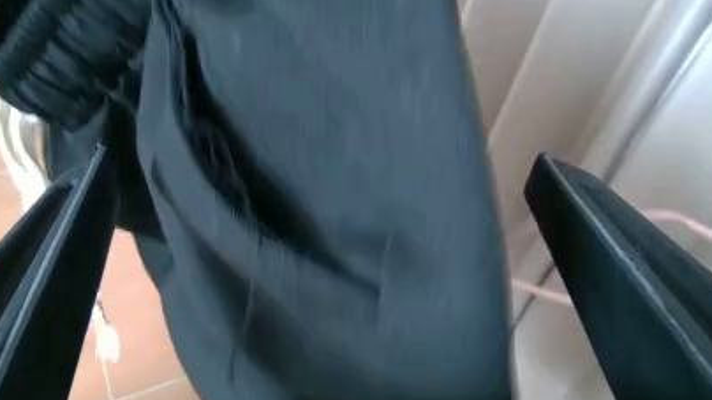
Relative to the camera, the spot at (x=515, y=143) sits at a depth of 107.2cm.
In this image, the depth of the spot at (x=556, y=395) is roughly 122.4cm.
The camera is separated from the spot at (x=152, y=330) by 132.4cm.
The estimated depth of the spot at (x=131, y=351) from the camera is 128.0cm.
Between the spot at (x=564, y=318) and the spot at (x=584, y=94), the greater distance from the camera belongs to the spot at (x=564, y=318).
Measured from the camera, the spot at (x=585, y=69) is 89.5cm away.
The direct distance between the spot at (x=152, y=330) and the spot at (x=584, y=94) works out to 105.6cm.
